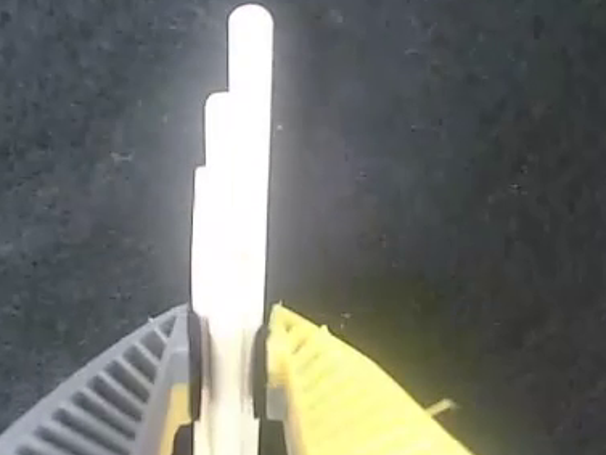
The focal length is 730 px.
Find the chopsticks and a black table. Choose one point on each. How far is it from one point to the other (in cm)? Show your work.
Chopsticks: at (240, 171), depth ≈ 11.8 cm
Black table: at (592, 90), depth ≈ 12.9 cm
Difference in the image plane ≈ 6.3 cm
Depth difference = 12.9 − 11.8 = 1.1 cm
Total distance = √(difference in the image plane² + depth difference²) = √(6.3² + 1.1²) = 6.4 cm
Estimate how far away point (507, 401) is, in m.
0.150
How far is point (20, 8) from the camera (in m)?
0.114
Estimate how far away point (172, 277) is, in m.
0.133
